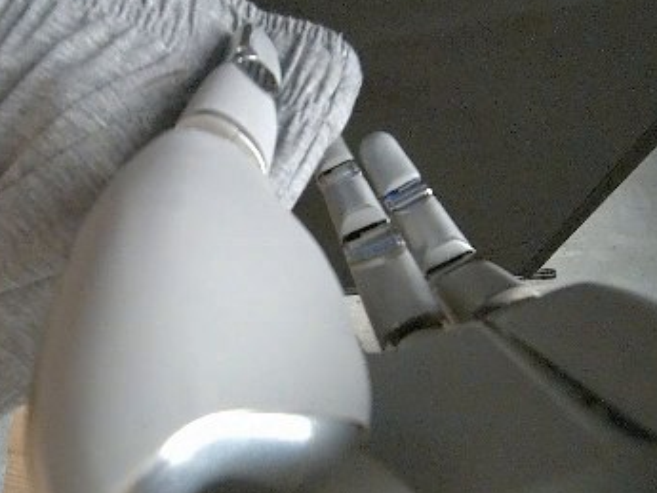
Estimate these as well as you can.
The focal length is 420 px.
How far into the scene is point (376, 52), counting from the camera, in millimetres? 517
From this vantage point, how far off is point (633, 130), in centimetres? 72.0
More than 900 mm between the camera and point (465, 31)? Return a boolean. False
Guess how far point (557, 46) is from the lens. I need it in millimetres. 571
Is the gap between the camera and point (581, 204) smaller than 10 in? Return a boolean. False
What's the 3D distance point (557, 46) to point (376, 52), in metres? 0.207
